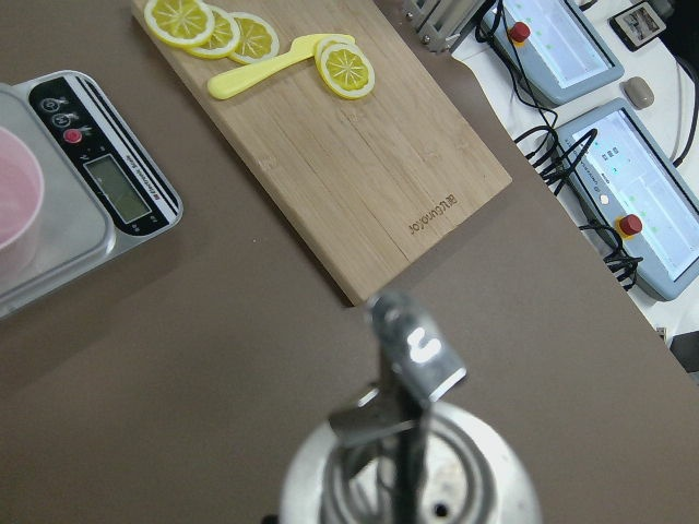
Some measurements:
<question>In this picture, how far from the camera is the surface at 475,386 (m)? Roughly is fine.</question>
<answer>Looks like 0.45m.</answer>
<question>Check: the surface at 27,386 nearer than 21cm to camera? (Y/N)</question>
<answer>N</answer>
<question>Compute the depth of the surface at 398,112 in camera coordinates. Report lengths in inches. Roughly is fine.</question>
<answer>The depth is 20in.</answer>
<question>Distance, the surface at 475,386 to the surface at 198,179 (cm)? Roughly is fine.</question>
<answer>They're about 30cm apart.</answer>
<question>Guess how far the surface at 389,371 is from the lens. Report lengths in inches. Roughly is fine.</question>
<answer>Maybe 7in.</answer>
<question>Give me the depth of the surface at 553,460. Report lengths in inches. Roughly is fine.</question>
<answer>I'd say 18in.</answer>
